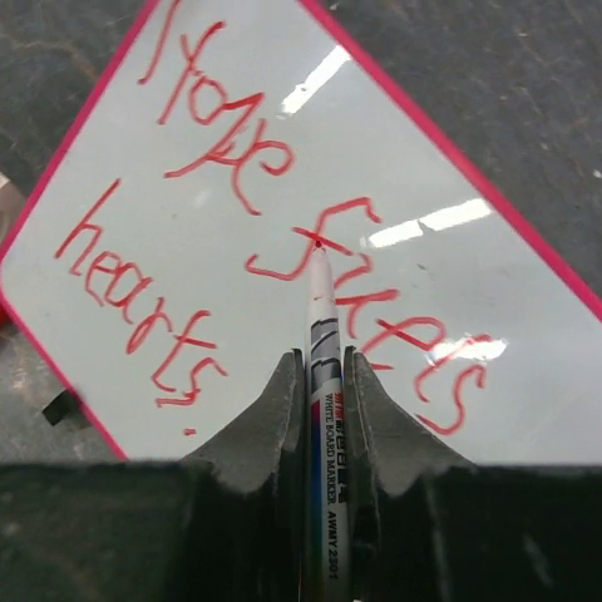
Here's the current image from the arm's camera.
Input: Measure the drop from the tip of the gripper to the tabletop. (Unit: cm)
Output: The drop is 25.8 centimetres.
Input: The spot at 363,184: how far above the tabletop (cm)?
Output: It's 18.0 centimetres up.
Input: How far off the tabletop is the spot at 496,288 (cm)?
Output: Its height is 18.8 centimetres.
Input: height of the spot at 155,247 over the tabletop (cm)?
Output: Its height is 10.6 centimetres.
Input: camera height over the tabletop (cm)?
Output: It's 40.6 centimetres up.
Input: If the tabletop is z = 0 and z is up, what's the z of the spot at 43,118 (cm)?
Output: Its height is 0.0 centimetres.
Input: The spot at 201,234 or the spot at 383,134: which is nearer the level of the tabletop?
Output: It's the spot at 201,234.
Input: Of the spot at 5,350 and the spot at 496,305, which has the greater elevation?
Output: It's the spot at 496,305.
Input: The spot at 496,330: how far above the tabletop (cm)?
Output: Its height is 18.1 centimetres.
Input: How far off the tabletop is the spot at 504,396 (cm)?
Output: It's 17.0 centimetres up.
